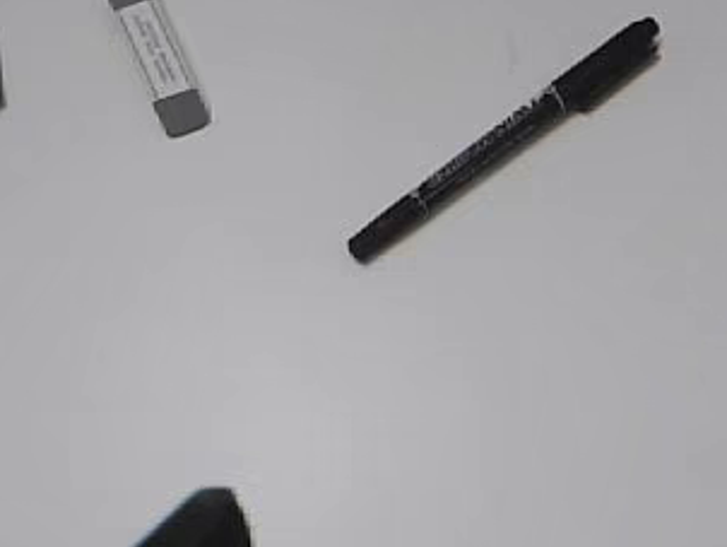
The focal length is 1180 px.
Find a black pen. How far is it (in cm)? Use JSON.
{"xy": [615, 61], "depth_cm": 40.8}
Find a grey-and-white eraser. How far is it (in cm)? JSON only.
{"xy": [143, 18], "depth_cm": 41.4}
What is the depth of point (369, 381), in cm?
36.0
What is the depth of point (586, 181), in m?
0.395
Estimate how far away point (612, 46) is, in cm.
41.0
